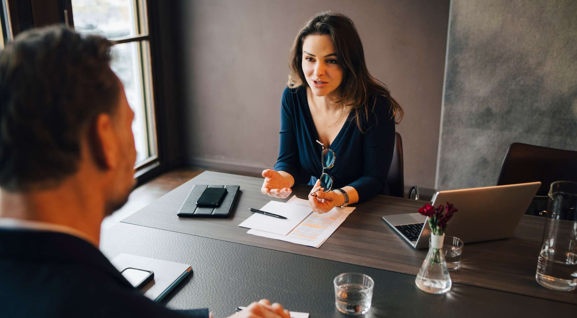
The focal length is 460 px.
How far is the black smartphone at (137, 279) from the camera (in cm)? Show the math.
Opposite edges: (120, 272), (153, 278)
Physical span parallel to the image plane ≈ 8.7 cm
Span in the image = √((153 − 120)² + (278 − 272)²) = 34 px
Distance from the camera = focal length × physical span ÷ span in the image = 460 × 8.7 ÷ 34 = 117.7 cm
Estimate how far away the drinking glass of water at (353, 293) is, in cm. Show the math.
Opposite edges: (354, 272), (354, 315)
Physical span parallel to the image plane ≈ 10.1 cm
Span in the image = 315 − 272 = 43 px
Distance from the camera = focal length × physical span ÷ span in the image = 460 × 10.1 ÷ 43 = 108.0 cm
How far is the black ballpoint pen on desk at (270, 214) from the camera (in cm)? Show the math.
Opposite edges: (249, 209), (287, 218)
Physical span parallel to the image plane ≈ 13.9 cm
Span in the image = √((287 − 249)² + (218 − 209)²) = 39 px
Distance from the camera = focal length × physical span ÷ span in the image = 460 × 13.9 ÷ 39 = 163.9 cm
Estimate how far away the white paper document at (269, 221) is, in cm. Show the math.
Opposite edges: (239, 225), (312, 211)
Physical span parallel to the image plane ≈ 26.1 cm
Span in the image = √((312 − 239)² + (225 − 211)²) = 74 px
Distance from the camera = focal length × physical span ÷ span in the image = 460 × 26.1 ÷ 74 = 162.2 cm
